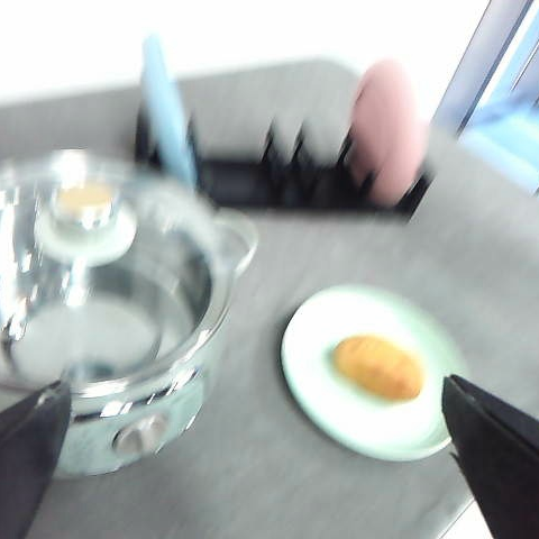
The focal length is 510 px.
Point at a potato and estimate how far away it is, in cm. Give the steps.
Pixel: (385, 370)
Endpoints: (339, 342), (420, 391)
Span in the image = sqrt((420 - 339)**2 + (391 - 342)**2) = 95 px
Actual span ~ 9.2 cm
Distance = focal length * actual span / span in the image = 510 * 9.2 / 95 = 49.4 cm
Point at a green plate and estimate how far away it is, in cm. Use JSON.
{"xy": [377, 427], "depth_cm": 51.7}
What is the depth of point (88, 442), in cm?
34.7
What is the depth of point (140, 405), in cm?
34.7
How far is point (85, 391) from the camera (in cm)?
32.5
